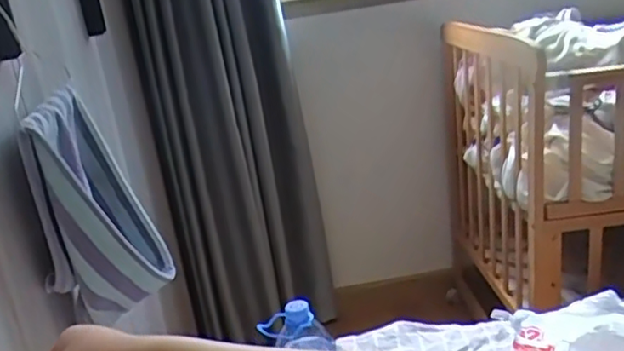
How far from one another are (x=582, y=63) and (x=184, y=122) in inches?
38.29

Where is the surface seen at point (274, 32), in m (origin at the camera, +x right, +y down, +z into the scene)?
(-0.100, -0.376, 1.654)

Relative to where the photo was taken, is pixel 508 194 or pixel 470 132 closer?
pixel 508 194

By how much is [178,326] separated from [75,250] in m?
0.991

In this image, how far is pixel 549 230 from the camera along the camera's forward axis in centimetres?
127.8

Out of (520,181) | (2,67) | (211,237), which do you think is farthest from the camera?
(211,237)

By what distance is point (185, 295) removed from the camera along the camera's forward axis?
1763 mm

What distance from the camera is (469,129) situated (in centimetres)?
170.0

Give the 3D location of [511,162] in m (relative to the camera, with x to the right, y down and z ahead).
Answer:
(0.434, -0.029, 1.364)

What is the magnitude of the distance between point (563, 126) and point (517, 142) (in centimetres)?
11.8

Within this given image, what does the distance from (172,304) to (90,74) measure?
80.0 cm

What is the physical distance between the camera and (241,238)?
177.9 cm

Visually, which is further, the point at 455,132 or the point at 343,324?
the point at 343,324

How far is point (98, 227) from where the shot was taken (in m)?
0.794

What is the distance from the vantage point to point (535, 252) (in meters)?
1.312

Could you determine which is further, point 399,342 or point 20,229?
point 399,342

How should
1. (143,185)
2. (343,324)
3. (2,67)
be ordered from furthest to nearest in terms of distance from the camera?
(343,324) → (143,185) → (2,67)

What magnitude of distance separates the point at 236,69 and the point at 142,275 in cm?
87.6

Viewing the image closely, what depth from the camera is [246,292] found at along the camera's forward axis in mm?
1811

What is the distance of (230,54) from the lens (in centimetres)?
161.5

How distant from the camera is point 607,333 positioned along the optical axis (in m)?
0.792

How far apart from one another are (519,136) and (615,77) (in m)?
0.260

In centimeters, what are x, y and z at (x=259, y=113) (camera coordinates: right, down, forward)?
(-14.1, -16.6, 168.7)
